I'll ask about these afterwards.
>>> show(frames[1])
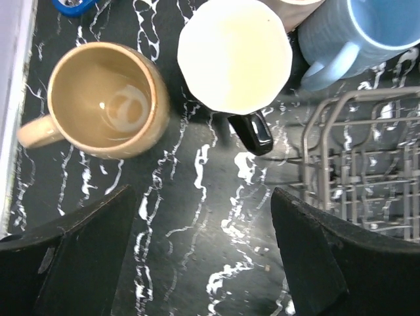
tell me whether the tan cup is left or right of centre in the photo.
left

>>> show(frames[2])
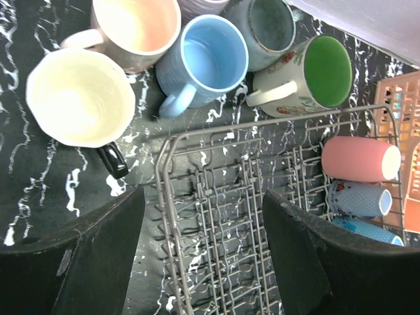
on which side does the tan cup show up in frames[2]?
left

